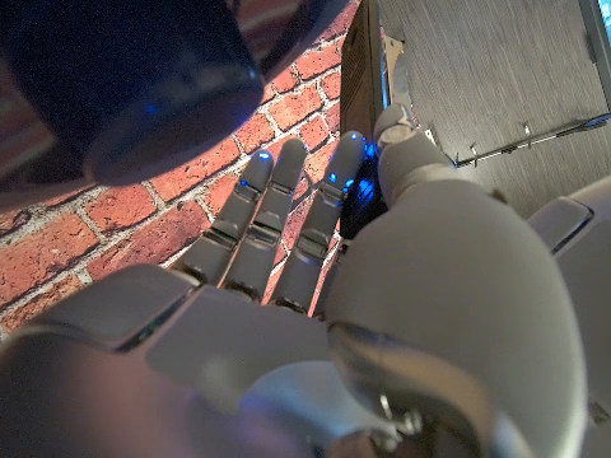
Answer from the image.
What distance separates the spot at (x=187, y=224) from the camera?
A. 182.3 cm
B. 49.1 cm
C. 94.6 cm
B.
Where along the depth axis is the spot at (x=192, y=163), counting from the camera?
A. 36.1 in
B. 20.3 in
B.
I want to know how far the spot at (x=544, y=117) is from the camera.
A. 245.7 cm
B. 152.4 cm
B.
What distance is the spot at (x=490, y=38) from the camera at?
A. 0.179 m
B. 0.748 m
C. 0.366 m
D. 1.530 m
D.
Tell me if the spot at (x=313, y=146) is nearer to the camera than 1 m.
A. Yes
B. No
A.
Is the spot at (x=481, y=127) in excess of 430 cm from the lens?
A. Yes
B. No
B.
